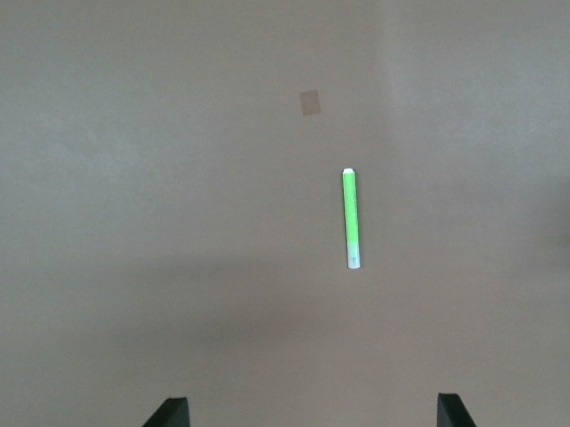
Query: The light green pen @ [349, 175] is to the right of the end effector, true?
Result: yes
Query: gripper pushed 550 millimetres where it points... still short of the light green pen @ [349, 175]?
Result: no
